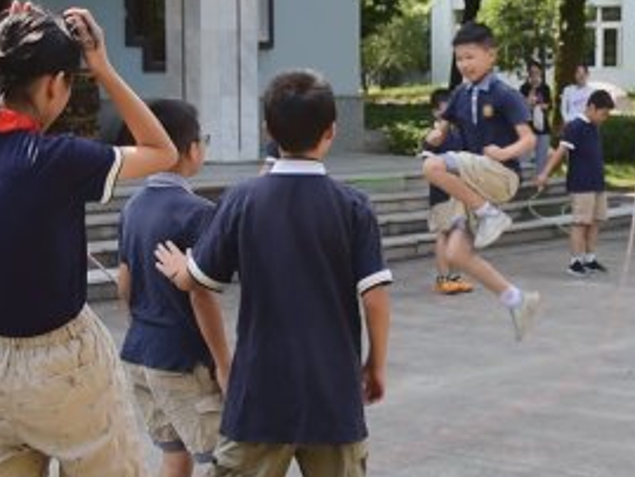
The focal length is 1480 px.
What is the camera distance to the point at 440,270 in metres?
11.6

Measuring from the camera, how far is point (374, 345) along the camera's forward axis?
425cm

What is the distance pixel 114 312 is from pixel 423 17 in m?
42.6

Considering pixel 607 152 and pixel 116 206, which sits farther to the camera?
pixel 607 152

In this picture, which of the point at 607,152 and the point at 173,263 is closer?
the point at 173,263

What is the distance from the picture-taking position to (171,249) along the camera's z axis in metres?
4.50

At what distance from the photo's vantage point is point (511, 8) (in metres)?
43.8

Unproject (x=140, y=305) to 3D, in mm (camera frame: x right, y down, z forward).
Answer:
(-551, 210, 4758)

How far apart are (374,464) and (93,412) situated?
9.21ft

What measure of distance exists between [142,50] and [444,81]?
37119 millimetres

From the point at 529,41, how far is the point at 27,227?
135 feet

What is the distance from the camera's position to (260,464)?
418 centimetres

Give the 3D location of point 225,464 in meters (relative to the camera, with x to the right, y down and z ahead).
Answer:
(-0.25, 0.63, 4.23)

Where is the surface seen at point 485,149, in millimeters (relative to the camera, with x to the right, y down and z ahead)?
(991, -524, 8744)

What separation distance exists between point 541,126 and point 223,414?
44.9 feet

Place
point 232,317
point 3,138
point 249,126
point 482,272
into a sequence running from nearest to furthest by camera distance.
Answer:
point 3,138
point 482,272
point 232,317
point 249,126

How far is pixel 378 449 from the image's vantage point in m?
6.74

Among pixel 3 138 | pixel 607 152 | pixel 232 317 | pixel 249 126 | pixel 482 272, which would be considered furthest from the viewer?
pixel 607 152

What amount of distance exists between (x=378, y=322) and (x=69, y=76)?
107 centimetres

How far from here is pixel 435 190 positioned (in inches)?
442

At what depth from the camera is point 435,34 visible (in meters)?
53.9

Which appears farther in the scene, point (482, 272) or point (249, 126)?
point (249, 126)

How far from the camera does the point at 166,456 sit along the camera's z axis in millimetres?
4941
